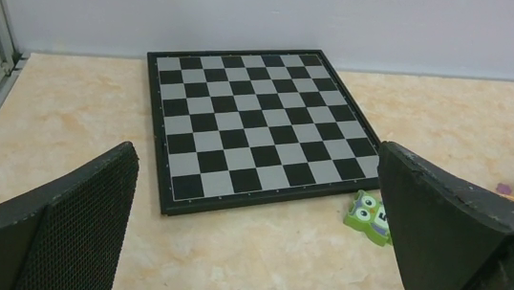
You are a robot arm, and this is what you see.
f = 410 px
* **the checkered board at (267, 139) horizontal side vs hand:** right
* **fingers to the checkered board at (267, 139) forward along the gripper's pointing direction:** 24.5cm
